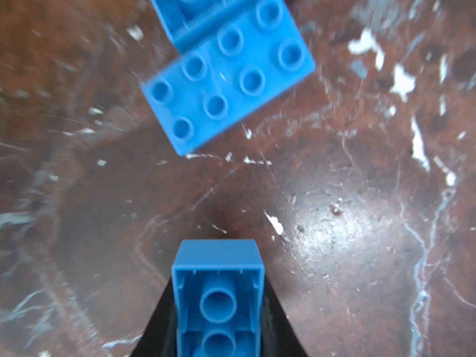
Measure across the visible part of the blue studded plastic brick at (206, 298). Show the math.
Real size ≈ 3.1 cm
Edge pixels: (174, 298), (262, 298)
Size in the image = 262 − 174 = 88 px
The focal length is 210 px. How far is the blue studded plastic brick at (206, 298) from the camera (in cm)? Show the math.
Depth = focal length × real size / size in the image = 210 × 3.1 / 88 = 7.4 cm
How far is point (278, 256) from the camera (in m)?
0.110
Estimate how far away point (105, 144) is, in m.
0.114
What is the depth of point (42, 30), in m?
0.111
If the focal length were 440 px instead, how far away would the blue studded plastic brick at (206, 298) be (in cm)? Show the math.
Depth = focal length × real size / size in the image = 440 × 3.1 / 88 = 15.5 cm
